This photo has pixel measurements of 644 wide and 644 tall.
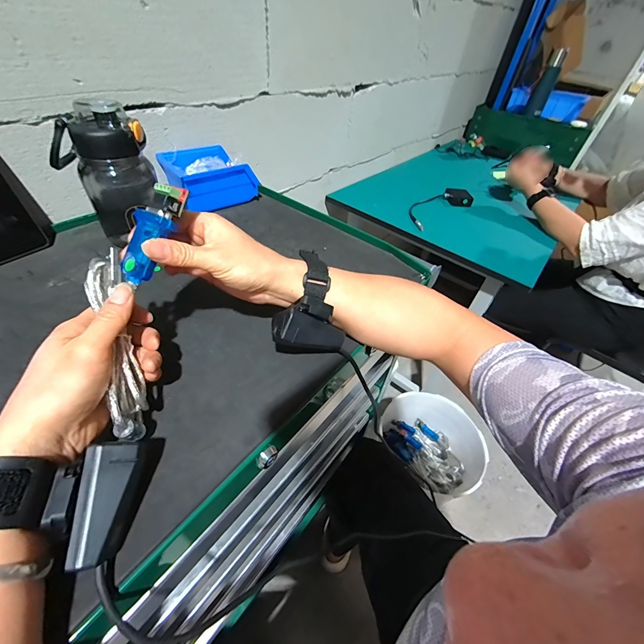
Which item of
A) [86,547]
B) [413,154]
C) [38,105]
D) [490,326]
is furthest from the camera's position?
[413,154]

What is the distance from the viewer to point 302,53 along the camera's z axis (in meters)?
0.652

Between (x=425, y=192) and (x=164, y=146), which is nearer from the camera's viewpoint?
(x=164, y=146)

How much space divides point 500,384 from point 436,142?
1.431m

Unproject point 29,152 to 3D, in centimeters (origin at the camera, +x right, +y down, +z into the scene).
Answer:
(-38.5, -22.3, 40.7)

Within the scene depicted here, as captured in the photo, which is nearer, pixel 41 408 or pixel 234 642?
pixel 41 408

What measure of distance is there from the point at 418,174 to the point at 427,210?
358mm

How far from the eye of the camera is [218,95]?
0.555 m

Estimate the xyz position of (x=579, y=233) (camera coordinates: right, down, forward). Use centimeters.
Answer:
(70.4, -24.3, 84.5)

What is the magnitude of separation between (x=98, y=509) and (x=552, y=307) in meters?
1.291

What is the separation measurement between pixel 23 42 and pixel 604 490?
2.311 feet

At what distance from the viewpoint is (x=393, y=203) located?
0.944 m

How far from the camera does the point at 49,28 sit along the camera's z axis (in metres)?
0.367

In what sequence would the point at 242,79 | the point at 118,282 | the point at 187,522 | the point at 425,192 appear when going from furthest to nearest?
the point at 425,192 → the point at 242,79 → the point at 118,282 → the point at 187,522

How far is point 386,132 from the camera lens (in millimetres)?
1047

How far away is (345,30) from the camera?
0.708 m

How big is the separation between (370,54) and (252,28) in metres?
0.399

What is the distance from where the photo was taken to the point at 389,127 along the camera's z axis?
3.436 feet

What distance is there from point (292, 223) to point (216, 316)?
246mm

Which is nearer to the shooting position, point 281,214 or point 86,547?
point 86,547

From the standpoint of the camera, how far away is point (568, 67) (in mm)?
1821

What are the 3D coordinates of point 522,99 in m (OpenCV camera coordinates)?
(0.961, -1.069, 1.484)

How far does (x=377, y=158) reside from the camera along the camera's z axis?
1077 millimetres
